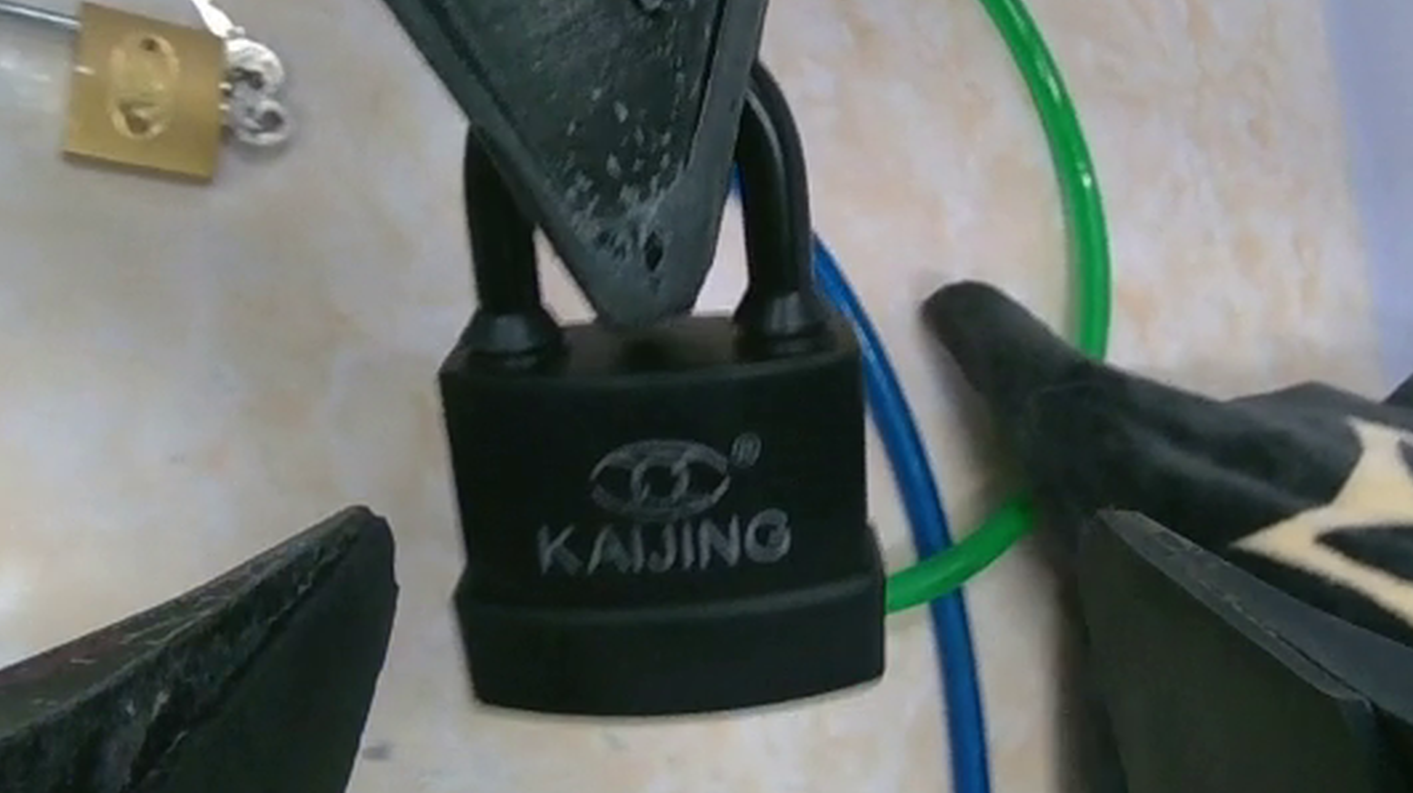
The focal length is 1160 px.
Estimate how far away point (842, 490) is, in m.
0.142
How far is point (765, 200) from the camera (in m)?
0.135
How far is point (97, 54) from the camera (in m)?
0.259
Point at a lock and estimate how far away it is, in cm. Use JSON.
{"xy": [671, 589], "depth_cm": 13.9}
